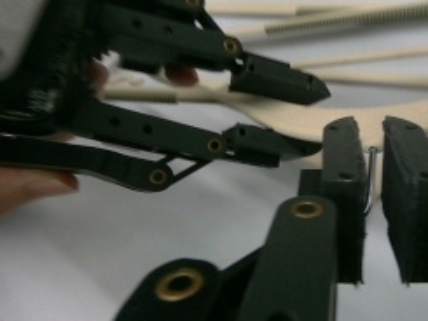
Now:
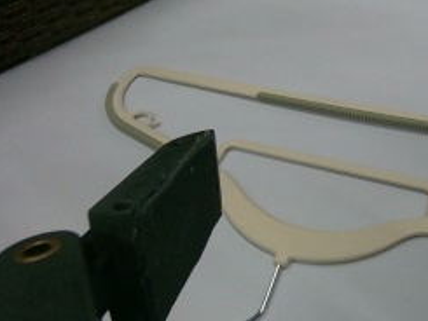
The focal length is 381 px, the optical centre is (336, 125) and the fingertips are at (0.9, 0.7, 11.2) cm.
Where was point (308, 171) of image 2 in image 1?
[376, 92]
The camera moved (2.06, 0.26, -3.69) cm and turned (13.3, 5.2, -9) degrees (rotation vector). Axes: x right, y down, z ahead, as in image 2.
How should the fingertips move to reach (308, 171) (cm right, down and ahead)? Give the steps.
Same point in image 1: (376, 92)
Lens distortion: small
With the camera's turn undone = (376, 92) rotated by (-13.3, -5.2, 9) degrees = (339, 185)
Shift in x = 339 − 308 = 31 px
Pixels from centre = 339 − 336 = 3 px
Depth = (focal length × move right − pixels from centre × move ahead) ÷ shift = (381 × 2.06 − 3 × (-3.69)) ÷ 31 = (784.86 − (-11.07)) ÷ 31 = 795.93 ÷ 31 = 25.7 cm
Right of the camera = (x − centre x) × depth ÷ focal length = (308 − 336) × 25.7 ÷ 381 = -1.9 cm
Down from the camera = (y − centre y) × depth ÷ focal length = (171 − 125) × 25.7 ÷ 381 = 3.1 cm
Offset = (right, down, depth) − fingertips = (-1.9, 3.1, 25.7) − (0.9, 0.7, 11.2) = (-2.8, 2.4, 14.5) cm
Would closing now pinch that exact spot? no
